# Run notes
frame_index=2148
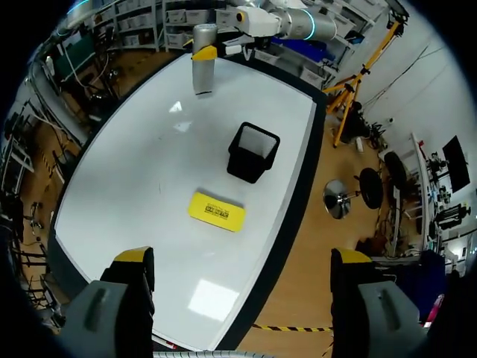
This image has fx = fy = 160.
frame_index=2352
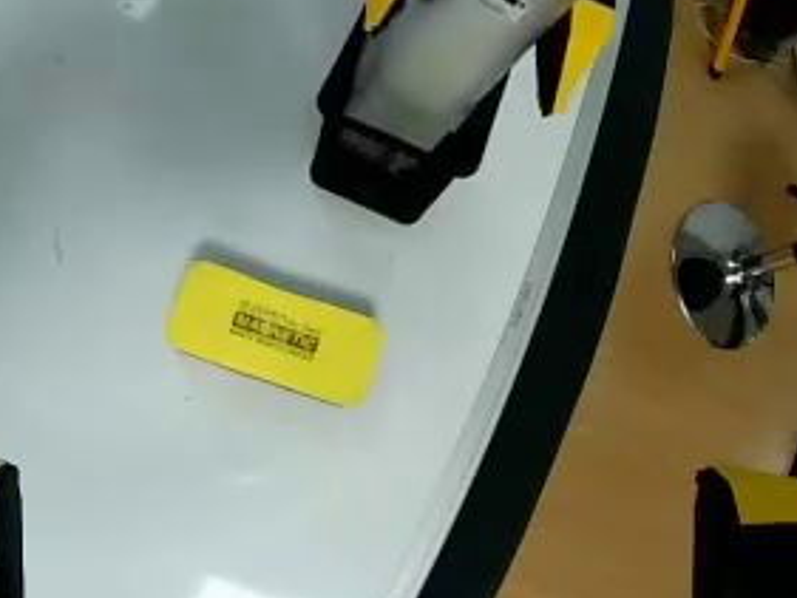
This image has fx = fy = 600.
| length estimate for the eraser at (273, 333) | 11.1 centimeters. |
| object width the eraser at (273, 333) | 5.0 centimeters. |
